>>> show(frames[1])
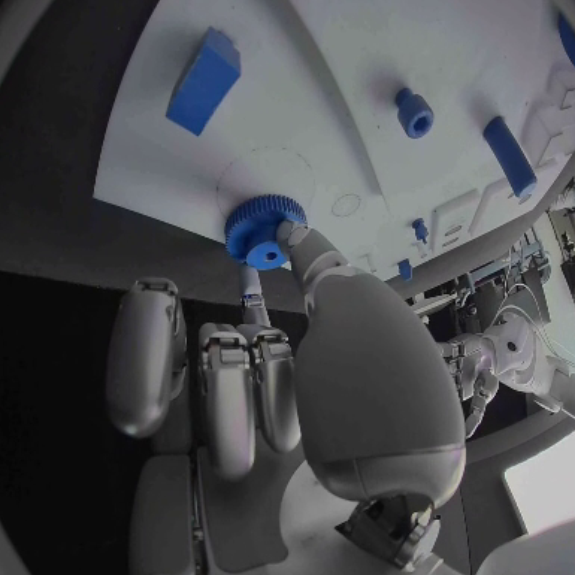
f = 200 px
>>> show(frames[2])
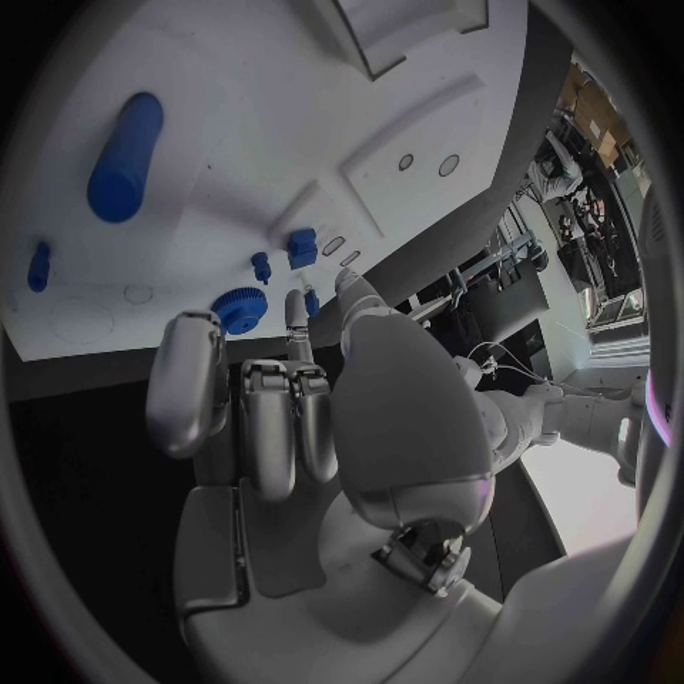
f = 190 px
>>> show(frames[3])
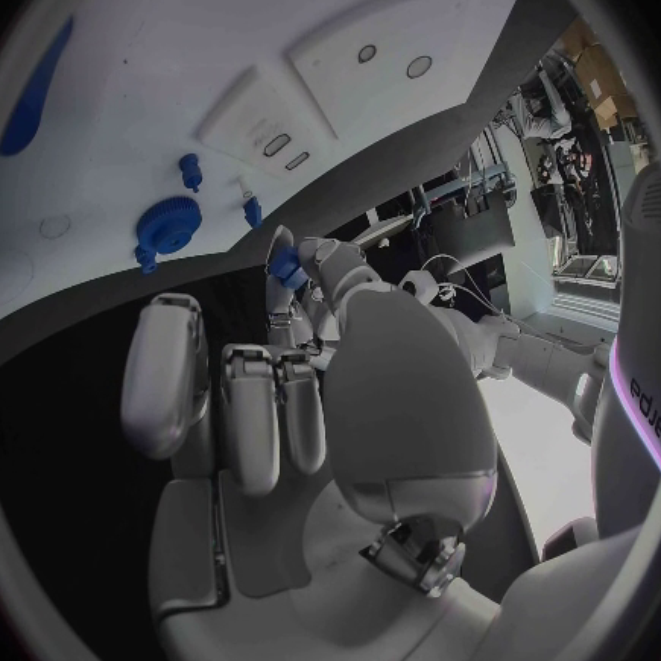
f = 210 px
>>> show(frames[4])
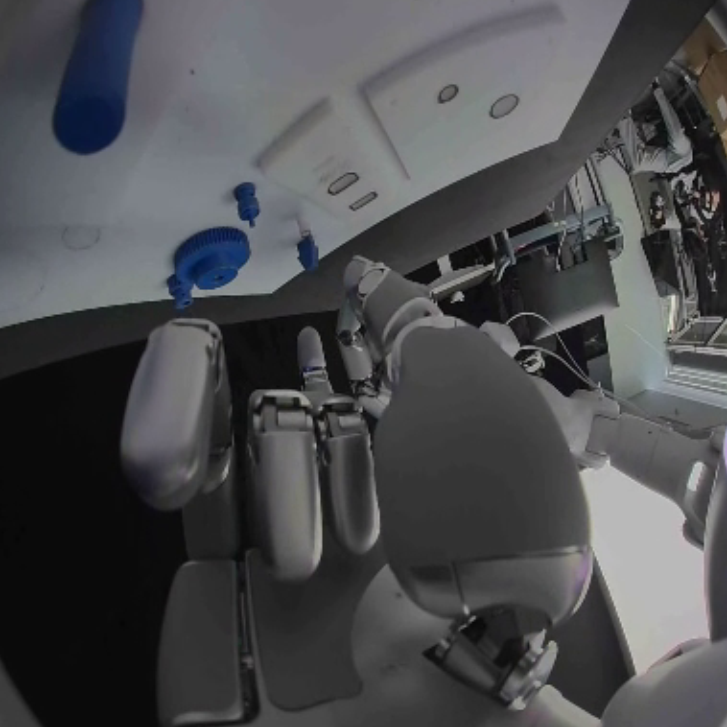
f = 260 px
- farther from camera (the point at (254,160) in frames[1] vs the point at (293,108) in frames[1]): The point at (254,160) in frames[1].
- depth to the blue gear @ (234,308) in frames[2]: 16.8 cm.
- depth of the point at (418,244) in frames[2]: 27.1 cm.
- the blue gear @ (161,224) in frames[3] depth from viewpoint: 12.2 cm.
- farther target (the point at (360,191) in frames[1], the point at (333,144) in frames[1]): The point at (360,191) in frames[1].
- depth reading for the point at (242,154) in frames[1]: 9.2 cm.
